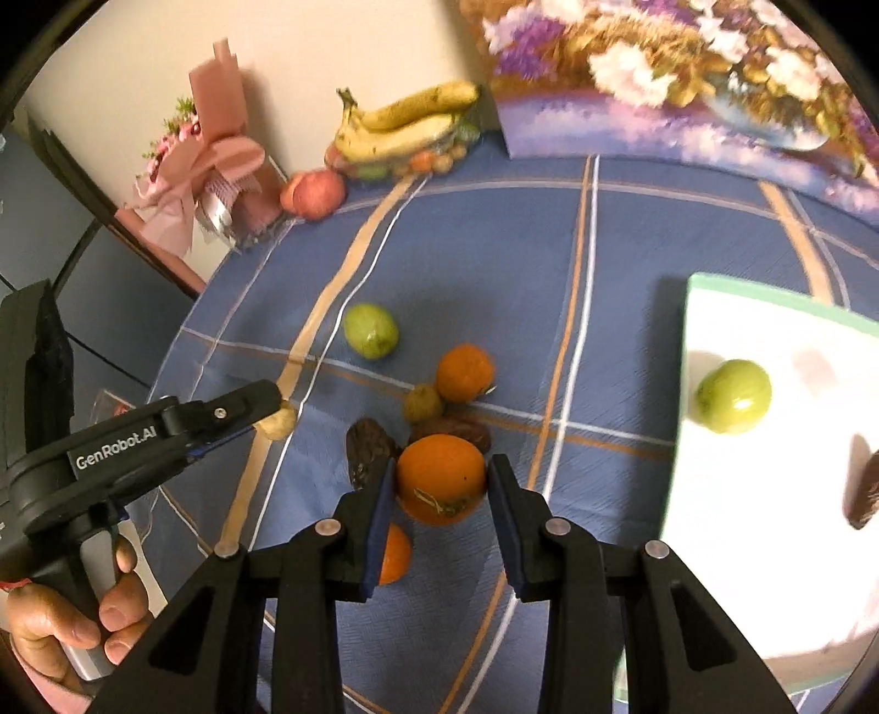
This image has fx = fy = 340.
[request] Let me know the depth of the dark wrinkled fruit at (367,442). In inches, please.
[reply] 7.8 in
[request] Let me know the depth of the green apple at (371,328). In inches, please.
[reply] 9.1 in
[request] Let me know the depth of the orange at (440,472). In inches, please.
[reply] 4.3 in
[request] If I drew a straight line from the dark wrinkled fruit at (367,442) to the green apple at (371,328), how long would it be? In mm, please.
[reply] 81 mm
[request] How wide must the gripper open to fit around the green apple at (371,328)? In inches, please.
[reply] 1.5 in
